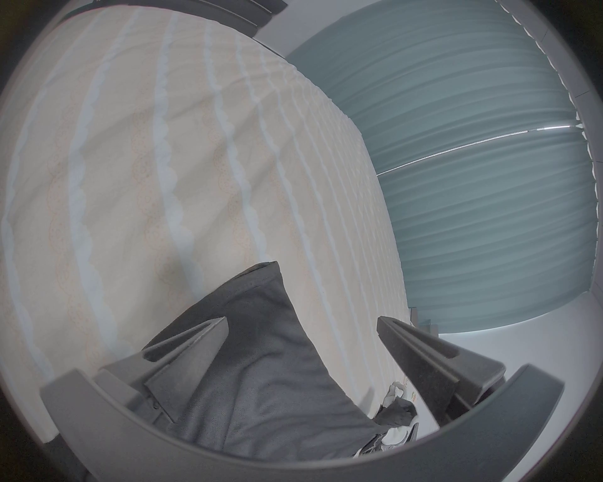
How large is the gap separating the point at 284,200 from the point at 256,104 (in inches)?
6.55

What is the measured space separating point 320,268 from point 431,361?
0.682ft

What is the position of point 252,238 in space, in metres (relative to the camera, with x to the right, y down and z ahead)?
(-0.051, -0.002, 0.165)

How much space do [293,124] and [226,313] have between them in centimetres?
33.2

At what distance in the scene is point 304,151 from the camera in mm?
287

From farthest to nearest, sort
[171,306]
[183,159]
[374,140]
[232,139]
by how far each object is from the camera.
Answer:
[374,140] > [232,139] > [183,159] > [171,306]

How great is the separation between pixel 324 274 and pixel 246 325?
15.4 cm

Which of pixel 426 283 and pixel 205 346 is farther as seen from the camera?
pixel 426 283

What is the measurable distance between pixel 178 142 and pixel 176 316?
0.150 metres

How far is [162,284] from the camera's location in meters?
0.093

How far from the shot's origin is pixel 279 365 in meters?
0.148

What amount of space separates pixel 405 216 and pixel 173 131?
1.455 meters

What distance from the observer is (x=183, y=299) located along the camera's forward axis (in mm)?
103

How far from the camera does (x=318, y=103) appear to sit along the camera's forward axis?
1.464ft

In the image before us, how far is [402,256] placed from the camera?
1290 mm

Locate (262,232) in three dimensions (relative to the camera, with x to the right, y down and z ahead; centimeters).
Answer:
(-4.3, -0.9, 17.6)

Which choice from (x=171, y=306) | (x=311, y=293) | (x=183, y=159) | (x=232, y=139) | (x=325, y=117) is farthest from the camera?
(x=325, y=117)

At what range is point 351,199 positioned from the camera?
43.1cm

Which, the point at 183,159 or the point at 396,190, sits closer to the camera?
the point at 183,159

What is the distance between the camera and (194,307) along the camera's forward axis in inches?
4.24

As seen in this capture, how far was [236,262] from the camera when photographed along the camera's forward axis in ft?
0.481

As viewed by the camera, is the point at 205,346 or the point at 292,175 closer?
the point at 205,346

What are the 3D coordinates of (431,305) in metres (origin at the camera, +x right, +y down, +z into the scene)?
(1.260, 0.623, 1.251)
